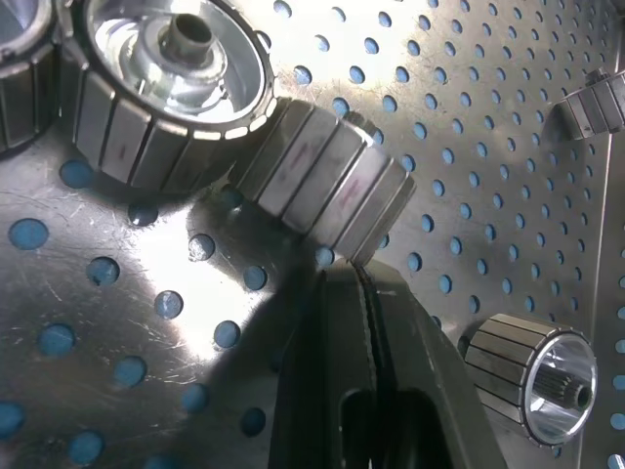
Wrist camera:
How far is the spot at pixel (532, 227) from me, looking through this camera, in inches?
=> 6.4
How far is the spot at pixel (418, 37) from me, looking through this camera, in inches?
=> 5.7
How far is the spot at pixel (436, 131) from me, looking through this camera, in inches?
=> 5.5
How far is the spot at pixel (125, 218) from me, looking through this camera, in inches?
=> 3.3
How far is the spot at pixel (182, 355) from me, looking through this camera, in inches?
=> 3.3
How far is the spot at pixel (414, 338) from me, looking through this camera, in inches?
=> 2.7
